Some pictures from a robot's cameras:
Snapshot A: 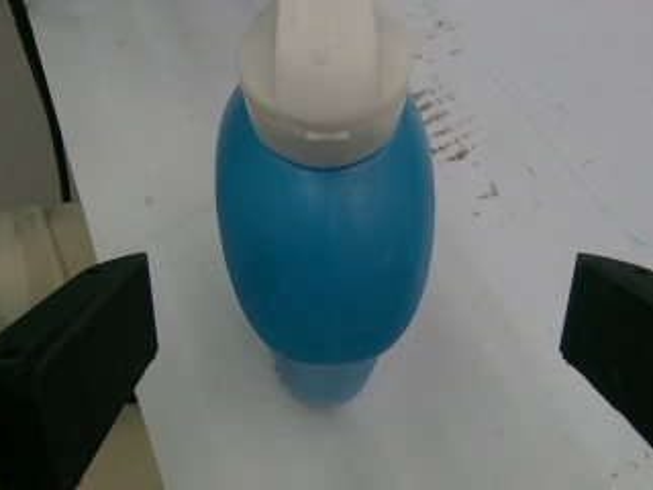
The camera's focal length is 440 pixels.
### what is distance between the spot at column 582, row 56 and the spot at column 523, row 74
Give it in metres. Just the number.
0.055

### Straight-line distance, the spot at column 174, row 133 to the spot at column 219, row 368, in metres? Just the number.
0.162

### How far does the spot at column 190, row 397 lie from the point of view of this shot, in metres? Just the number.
0.233

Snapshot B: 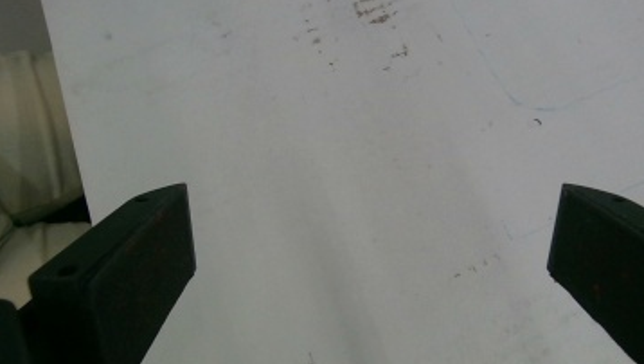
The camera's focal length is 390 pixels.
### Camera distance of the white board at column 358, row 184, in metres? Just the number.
0.268

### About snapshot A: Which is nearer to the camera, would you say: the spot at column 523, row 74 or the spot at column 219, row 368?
spot at column 219, row 368

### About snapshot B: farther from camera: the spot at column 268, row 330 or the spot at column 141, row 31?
spot at column 141, row 31

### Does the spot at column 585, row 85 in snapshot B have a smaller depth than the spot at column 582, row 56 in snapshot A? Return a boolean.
True

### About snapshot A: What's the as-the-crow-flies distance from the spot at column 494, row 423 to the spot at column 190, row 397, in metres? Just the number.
0.161

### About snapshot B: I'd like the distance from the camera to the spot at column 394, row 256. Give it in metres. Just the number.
0.254

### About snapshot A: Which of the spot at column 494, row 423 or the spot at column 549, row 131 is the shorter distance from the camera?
spot at column 494, row 423

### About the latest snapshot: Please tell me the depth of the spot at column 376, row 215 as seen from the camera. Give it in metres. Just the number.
0.262

